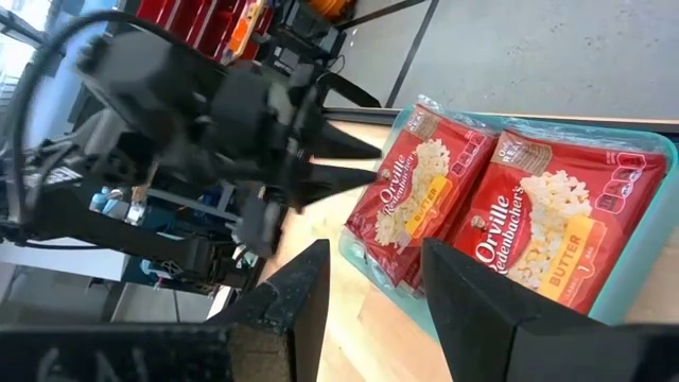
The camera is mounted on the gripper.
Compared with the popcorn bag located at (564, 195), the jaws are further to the left in the image.
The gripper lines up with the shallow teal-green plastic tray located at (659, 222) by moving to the right.
